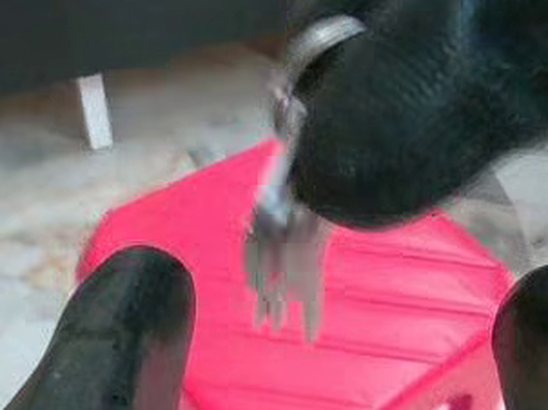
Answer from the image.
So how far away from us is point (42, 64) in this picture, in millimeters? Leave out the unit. 1022
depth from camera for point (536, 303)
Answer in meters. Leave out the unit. 0.093
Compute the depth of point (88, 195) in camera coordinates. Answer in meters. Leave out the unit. 1.198
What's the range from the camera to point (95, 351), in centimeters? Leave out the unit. 7.3
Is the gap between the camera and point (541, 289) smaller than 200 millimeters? Yes
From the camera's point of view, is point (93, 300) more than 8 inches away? No
